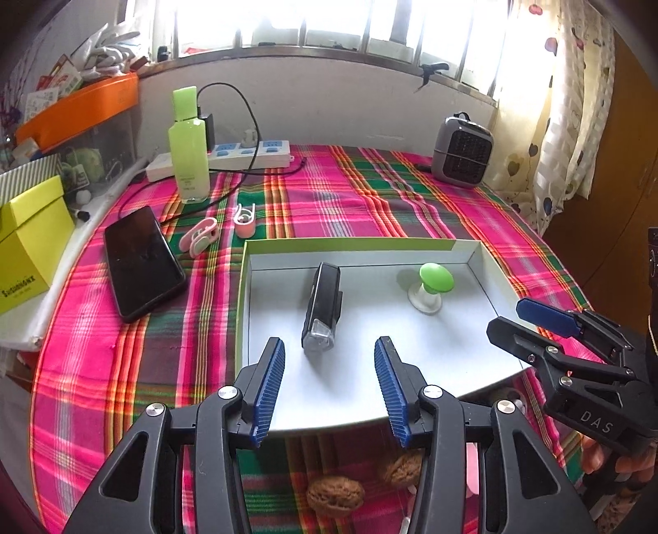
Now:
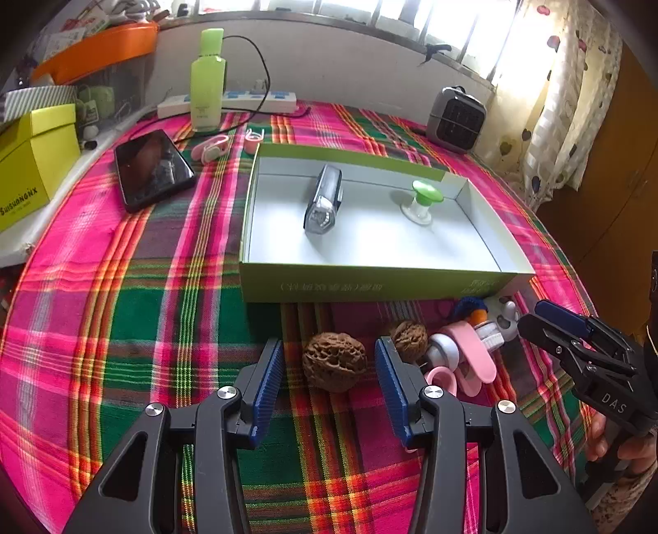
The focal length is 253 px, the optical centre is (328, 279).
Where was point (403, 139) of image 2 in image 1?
[408, 183]
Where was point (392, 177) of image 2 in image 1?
[398, 255]
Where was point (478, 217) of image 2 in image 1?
[491, 287]
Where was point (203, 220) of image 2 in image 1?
[199, 339]
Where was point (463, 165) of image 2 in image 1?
[473, 204]
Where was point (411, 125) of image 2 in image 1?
[415, 161]
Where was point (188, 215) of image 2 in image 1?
[184, 331]
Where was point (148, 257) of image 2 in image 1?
[152, 382]
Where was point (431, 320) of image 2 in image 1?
hidden
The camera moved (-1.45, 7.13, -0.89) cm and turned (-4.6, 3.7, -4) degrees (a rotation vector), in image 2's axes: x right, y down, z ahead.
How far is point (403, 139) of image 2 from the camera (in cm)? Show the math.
Match in image 1: (408, 183)
Lens distortion: too large to triangulate
Estimated depth ≈ 40.0 cm
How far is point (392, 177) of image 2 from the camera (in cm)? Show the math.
Match in image 1: (398, 255)
Lens distortion: too large to triangulate
Estimated depth ≈ 24.8 cm
